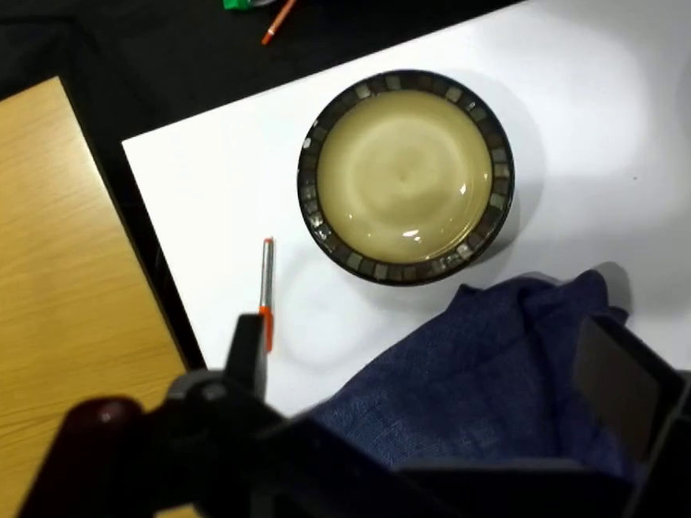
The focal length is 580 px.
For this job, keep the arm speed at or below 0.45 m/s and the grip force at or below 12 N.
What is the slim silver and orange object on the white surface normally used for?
It is normally used for writing.
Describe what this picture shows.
A gripper is above a white surface holding a bowl, a silver and orange pen and a dark blue cloth, with a wooden surface to the left.
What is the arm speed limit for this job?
The arm speed limit is 0.45 m/s.
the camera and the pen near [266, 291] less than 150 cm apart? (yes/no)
Yes.
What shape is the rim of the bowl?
A circle
